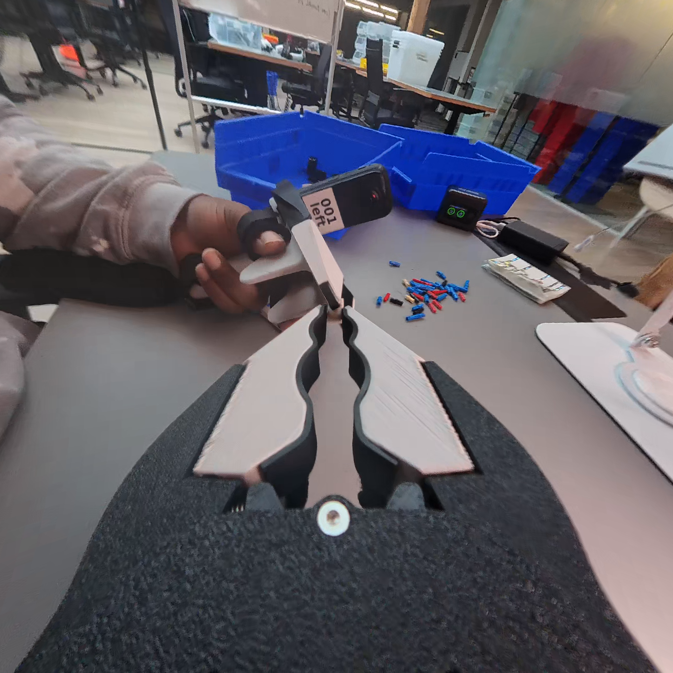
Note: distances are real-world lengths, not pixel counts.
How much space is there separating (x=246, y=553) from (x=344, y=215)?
0.27 metres

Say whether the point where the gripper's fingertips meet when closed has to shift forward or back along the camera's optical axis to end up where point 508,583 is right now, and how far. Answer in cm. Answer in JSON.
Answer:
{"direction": "back", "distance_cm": 10.9}

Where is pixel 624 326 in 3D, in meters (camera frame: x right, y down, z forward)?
(0.390, -0.014, 0.382)

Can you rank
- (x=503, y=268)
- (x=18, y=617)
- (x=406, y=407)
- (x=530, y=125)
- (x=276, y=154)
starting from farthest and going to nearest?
(x=530, y=125) > (x=276, y=154) > (x=503, y=268) > (x=18, y=617) > (x=406, y=407)

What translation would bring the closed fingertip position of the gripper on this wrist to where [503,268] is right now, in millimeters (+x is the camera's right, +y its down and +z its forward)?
(251, -88, 272)

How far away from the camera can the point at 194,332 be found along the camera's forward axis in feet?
0.84

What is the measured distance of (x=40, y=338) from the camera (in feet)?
0.73

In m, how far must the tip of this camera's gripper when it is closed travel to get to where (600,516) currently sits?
0.24

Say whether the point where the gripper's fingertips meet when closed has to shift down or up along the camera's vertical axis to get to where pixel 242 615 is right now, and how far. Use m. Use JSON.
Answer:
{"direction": "down", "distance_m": 0.055}

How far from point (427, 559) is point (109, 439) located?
0.697ft

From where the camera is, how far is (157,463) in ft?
0.21

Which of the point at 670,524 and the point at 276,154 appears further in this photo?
the point at 276,154

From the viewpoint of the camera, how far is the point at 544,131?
411.9 centimetres

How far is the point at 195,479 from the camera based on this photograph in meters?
0.06

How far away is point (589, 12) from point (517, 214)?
109.34 inches

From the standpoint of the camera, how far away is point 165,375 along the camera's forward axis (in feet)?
0.72

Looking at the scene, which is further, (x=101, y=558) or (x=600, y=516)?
(x=600, y=516)

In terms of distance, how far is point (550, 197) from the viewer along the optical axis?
156.60 inches

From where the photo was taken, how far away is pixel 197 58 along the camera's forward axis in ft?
7.81

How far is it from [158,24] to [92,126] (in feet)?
8.40

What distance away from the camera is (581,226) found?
124.73 inches

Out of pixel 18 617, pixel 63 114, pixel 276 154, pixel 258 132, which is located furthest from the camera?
pixel 63 114

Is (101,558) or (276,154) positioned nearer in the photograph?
(101,558)

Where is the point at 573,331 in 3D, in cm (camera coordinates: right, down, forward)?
(29.8, -0.6, 35.4)

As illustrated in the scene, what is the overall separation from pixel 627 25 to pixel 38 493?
18.406 feet

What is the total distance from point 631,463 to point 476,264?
311mm

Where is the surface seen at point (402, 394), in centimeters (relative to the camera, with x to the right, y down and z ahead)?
(1.9, 1.7, 8.3)
